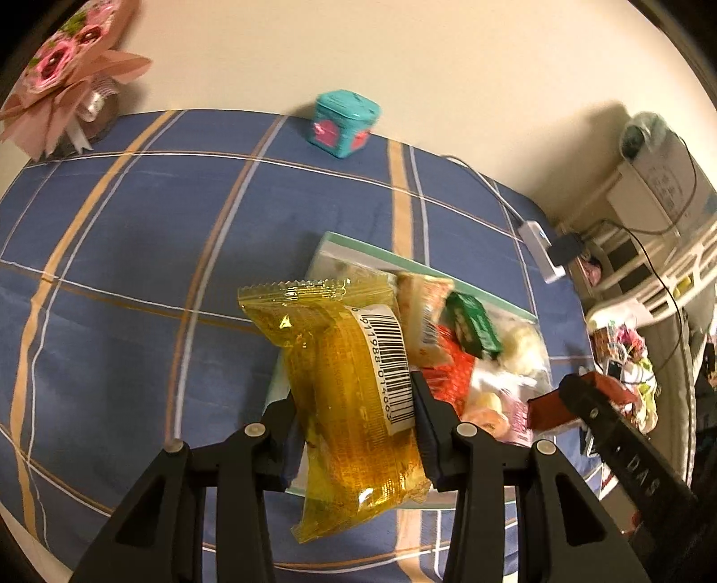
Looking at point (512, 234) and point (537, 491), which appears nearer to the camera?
point (537, 491)

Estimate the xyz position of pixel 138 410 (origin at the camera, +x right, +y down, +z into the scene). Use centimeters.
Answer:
(-18.6, 8.7, 16.7)

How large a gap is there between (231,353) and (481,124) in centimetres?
54.3

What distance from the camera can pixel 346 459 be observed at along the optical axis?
0.272 feet

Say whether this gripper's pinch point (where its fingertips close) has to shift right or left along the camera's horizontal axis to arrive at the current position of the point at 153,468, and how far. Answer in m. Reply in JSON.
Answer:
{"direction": "left", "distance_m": 0.056}

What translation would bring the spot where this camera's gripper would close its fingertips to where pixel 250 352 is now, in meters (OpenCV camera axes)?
(-0.092, 0.004, 0.093)

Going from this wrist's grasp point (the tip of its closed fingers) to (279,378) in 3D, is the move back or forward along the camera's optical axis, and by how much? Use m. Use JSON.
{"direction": "forward", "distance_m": 0.071}

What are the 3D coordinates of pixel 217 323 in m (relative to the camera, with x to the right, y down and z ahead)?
(-0.125, 0.014, 0.224)

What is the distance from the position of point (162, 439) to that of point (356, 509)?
0.610 feet

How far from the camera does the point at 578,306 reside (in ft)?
1.39

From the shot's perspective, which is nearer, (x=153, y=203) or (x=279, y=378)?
(x=279, y=378)

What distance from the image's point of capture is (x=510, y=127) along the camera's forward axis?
15.20 inches

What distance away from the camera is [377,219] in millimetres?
329

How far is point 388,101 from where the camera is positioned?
37.4 cm

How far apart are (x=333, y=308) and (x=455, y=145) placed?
508 mm

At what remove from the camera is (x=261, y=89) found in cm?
33.9

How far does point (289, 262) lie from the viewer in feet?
0.89

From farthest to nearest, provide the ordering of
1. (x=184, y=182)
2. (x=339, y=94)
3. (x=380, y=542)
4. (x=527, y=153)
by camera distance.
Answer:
(x=527, y=153)
(x=339, y=94)
(x=184, y=182)
(x=380, y=542)

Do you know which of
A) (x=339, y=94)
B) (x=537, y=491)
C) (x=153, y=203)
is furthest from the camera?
(x=339, y=94)

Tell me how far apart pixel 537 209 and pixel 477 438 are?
2.209ft

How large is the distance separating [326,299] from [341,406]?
0.133 feet

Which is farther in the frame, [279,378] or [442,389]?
[442,389]

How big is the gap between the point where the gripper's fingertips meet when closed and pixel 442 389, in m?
0.15

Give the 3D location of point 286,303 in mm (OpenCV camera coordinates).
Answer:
(-26, -2, 98)

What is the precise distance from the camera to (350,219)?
1.035ft

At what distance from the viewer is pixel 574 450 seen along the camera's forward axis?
11.13 inches

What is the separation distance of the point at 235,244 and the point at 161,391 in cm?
16.1
